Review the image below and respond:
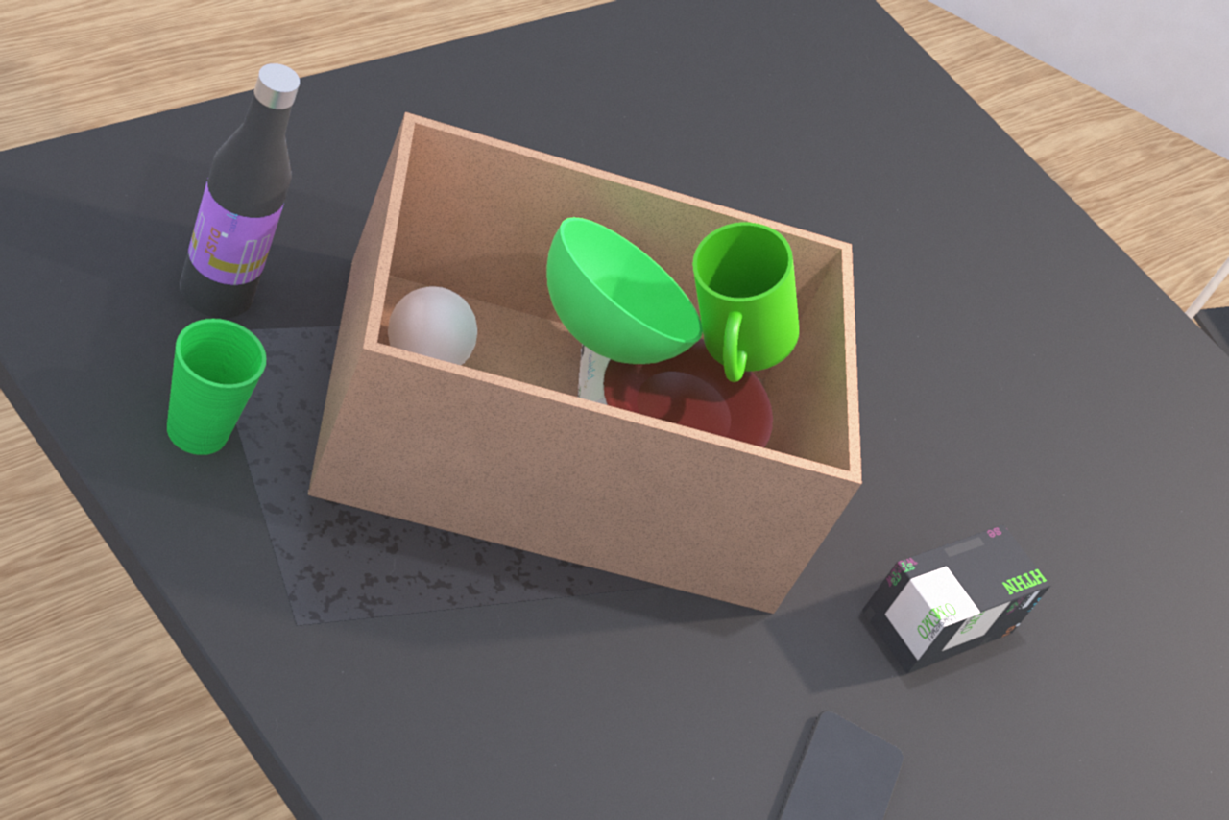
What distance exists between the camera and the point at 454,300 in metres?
1.70

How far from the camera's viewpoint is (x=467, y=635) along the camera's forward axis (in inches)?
62.23

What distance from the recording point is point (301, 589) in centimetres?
155.7

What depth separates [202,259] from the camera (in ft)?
5.45

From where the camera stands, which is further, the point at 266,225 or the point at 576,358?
the point at 576,358

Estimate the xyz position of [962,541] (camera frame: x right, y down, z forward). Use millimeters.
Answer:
(280, 106, 1719)

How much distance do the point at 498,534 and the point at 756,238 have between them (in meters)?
0.30

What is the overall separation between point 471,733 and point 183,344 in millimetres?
354

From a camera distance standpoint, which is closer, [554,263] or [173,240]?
[554,263]

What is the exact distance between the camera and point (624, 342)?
1617 millimetres

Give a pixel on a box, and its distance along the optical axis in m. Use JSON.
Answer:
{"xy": [954, 598], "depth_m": 1.675}

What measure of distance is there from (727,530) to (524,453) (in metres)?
0.17

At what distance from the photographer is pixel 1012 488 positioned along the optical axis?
6.181ft

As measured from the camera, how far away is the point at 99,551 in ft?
8.63

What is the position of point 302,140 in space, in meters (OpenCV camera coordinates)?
(-0.272, -0.235, 1.866)

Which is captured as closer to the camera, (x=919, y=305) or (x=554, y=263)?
(x=554, y=263)

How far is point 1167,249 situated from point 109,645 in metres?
2.10

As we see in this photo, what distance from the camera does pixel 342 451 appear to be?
1577mm

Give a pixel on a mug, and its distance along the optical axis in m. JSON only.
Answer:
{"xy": [741, 275], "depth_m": 1.691}
